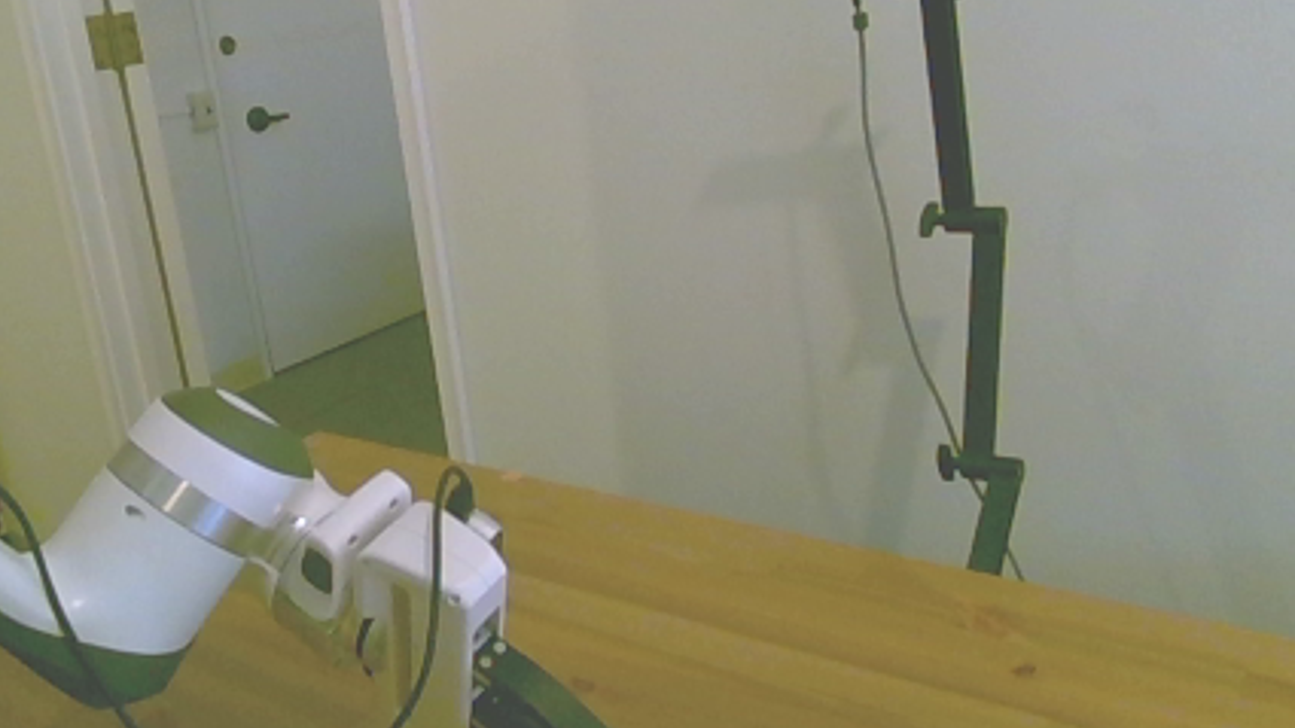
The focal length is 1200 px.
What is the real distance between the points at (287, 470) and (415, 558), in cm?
9.7
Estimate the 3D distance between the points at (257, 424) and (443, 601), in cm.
14.0
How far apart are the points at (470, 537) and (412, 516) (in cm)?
3.6
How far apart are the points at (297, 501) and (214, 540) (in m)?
0.066
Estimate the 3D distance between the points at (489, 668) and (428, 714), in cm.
8.9
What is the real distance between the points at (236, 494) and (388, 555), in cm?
8.9
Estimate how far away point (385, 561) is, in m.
0.625
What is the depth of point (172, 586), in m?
0.628
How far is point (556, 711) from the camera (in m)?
0.628
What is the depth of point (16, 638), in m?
0.594
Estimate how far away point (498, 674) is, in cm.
63.9
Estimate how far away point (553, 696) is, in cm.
63.4
